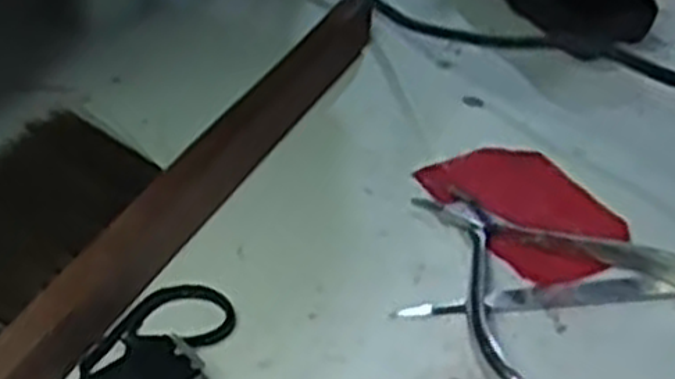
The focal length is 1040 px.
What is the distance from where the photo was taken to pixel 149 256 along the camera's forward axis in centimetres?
37.3

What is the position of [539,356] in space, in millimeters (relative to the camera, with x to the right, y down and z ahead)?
(71, 60, 380)

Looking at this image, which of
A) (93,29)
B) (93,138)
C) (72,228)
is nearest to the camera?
(72,228)

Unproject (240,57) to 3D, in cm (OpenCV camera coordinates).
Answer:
(-4.9, -6.7, 53.0)

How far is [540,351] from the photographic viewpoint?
1.254ft

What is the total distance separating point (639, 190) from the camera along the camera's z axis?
0.465 metres

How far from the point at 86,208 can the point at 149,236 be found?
0.090 feet

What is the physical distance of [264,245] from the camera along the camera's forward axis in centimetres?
40.6

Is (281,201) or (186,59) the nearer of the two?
(281,201)

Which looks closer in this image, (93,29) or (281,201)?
(281,201)

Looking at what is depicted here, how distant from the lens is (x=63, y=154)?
0.409 metres

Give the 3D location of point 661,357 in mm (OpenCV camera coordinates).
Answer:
(116, 61, 389)

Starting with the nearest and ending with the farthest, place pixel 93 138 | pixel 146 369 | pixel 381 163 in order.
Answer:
pixel 146 369 < pixel 93 138 < pixel 381 163

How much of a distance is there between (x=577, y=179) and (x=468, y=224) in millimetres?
73

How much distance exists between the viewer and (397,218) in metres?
0.435

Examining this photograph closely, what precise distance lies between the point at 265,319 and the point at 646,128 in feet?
0.677

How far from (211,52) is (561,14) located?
0.177m

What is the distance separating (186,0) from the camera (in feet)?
1.844

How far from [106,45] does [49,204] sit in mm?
151

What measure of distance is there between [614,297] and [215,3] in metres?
0.274

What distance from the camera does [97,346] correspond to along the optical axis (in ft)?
1.136

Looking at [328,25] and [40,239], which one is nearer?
[40,239]

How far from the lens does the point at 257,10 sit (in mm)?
572
